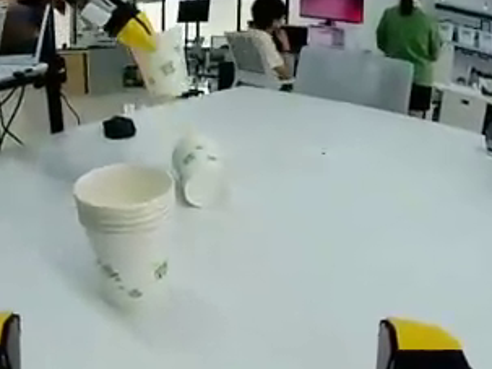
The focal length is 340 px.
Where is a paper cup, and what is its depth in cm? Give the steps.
Pixel: (164, 67)
Opposite edges: (156, 37), (178, 95)
Apparent span = √((178 − 156)² + (95 − 37)²) = 62 px
Physical span ≈ 7.8 cm
Depth = focal length × physical span / apparent span = 340 × 7.8 / 62 = 42.8 cm
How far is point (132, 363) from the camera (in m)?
0.207
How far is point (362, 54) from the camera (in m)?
1.082
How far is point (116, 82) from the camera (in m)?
5.243
